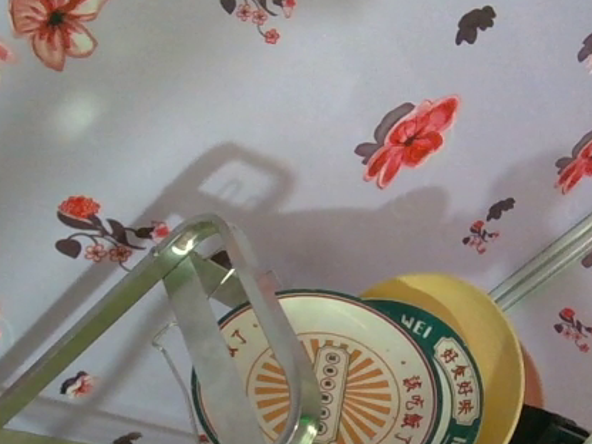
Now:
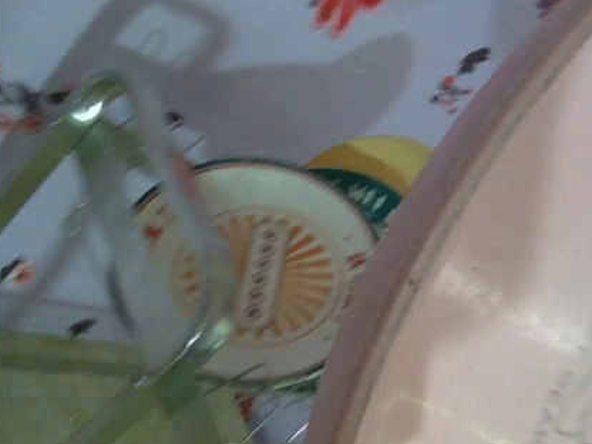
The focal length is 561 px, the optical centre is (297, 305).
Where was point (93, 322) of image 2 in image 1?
[136, 436]
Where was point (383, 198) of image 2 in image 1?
[430, 327]
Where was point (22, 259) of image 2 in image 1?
[84, 373]
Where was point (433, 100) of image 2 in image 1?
[465, 241]
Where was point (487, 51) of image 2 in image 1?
[513, 201]
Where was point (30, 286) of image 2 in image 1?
[87, 399]
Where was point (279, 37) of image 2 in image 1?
[335, 187]
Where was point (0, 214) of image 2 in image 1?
[93, 330]
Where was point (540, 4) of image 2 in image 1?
[557, 164]
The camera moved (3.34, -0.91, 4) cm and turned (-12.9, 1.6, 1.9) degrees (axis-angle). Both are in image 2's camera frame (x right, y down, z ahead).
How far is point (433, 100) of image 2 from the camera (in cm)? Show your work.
Match in image 1: (465, 241)
Lens distortion: small
Without the rotation = (465, 241) rotated by (12.9, -1.6, -1.9) degrees = (452, 103)
Shift in x = 452 - 433 = 19 px
Pixels from centre = 452 - 297 = 155 px
Depth = (focal length * move right - pixels from centre * move ahead) / shift = (561 * 3.34 - 155 * 4) / 19 = (1873.74 - 620) / 19 = 1253.74 / 19 = 66.0 cm
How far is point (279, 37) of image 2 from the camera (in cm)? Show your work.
Match in image 1: (335, 187)
Lens distortion: small
Without the rotation = (335, 187) rotated by (12.9, -1.6, -1.9) degrees = (315, 45)
Shift in x = 315 - 279 = 36 px
Pixels from centre = 315 - 297 = 18 px
Depth = (focal length * move right - pixels from centre * move ahead) / shift = (561 * 3.34 - 18 * 4) / 36 = (1873.74 - 72) / 36 = 1801.74 / 36 = 50.0 cm
